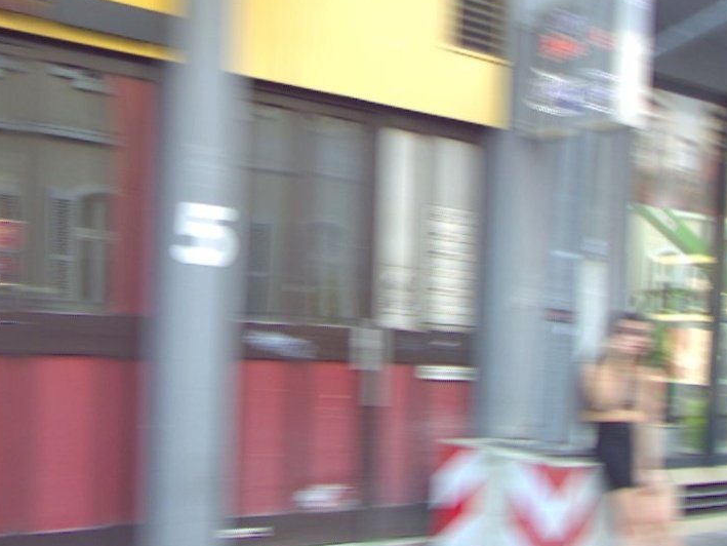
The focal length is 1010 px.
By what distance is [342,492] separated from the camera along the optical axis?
605 cm

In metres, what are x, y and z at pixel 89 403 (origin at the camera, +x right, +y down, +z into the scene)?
(-1.36, 0.62, 4.90)

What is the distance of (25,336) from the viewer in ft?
15.2

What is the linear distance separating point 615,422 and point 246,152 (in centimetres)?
413

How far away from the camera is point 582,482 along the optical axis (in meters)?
5.86

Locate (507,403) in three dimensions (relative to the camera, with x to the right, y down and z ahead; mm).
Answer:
(869, 798, 6662)

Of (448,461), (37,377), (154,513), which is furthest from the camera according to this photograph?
(448,461)

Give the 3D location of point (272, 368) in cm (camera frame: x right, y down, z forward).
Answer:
(-52, 52, 577)

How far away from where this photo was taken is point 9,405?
4.52 meters

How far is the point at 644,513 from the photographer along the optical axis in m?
5.86

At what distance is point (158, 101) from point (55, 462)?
1839 millimetres

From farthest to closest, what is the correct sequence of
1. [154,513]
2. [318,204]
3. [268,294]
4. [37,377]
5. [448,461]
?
[268,294]
[318,204]
[448,461]
[154,513]
[37,377]

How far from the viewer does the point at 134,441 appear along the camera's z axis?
196 inches

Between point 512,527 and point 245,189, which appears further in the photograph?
point 245,189

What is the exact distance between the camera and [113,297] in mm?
5010

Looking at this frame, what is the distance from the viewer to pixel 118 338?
504 cm

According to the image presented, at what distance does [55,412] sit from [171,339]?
2.25ft

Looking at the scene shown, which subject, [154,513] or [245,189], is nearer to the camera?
[154,513]

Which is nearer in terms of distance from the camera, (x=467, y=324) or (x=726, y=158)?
(x=467, y=324)

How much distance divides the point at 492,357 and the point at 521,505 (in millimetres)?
1194

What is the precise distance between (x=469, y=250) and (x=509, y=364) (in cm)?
75

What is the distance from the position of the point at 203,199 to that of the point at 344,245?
8.28 feet

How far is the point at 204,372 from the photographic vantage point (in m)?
5.15
